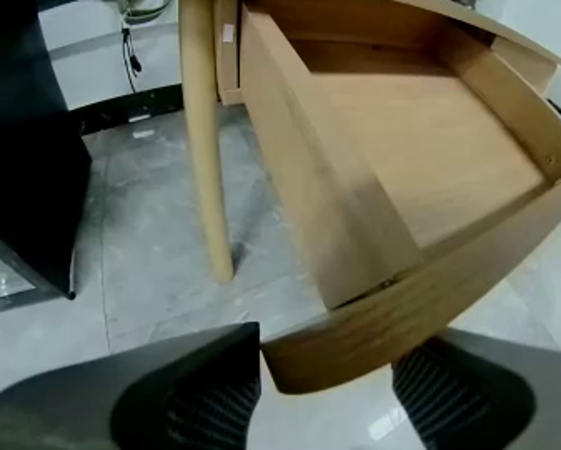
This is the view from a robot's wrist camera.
From the lens, the spot at pixel (490, 54) is about 220 mm away.
Measured in 3D, the distance from the spot at pixel (267, 394) to the spot at pixel (178, 317) is 190 mm.
A string stretched from the spot at pixel (155, 140) to the spot at pixel (109, 149) would measure 145 mm.
